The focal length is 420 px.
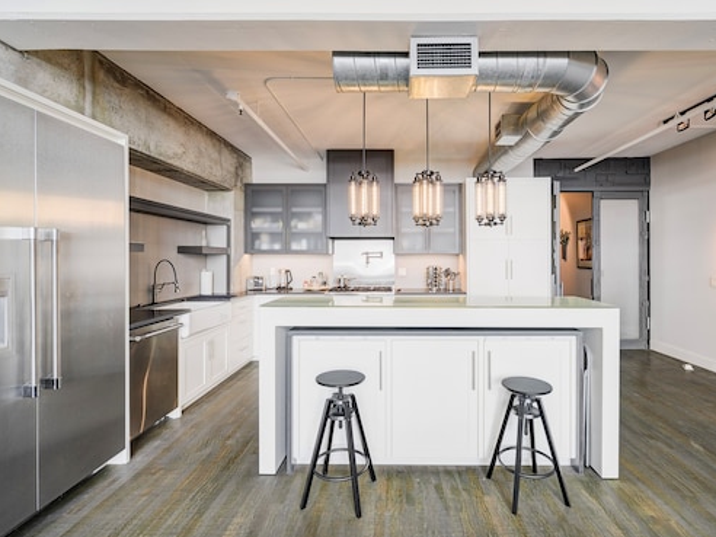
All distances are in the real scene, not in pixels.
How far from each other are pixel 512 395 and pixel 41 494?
263 centimetres

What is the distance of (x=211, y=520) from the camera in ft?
7.64

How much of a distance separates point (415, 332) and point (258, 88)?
96.9 inches

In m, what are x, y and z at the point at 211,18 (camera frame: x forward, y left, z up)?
(2.05, 0.72, 1.23)

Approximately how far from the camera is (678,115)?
13.6ft

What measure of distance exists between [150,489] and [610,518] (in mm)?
2638

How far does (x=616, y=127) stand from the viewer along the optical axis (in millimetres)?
4722

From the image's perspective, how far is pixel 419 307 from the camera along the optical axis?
9.35ft

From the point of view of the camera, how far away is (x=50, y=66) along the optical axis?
8.19 ft

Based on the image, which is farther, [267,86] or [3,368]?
[267,86]

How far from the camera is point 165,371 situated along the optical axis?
11.5 ft

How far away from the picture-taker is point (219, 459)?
3.03 meters

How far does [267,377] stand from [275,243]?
141 inches

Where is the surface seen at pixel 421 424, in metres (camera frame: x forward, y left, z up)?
(2.88, -0.43, -1.04)

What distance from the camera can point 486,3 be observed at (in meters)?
2.02

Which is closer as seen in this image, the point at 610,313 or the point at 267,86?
the point at 610,313

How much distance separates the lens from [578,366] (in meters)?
2.85

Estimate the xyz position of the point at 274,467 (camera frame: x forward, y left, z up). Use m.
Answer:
(2.79, 0.54, -1.29)

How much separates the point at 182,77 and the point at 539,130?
117 inches

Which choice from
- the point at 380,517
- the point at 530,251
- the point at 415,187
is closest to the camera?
the point at 380,517

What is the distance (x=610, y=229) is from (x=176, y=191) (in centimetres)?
608

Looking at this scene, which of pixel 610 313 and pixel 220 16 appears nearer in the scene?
pixel 220 16

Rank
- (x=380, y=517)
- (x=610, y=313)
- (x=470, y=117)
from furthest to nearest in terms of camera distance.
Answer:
1. (x=470, y=117)
2. (x=610, y=313)
3. (x=380, y=517)
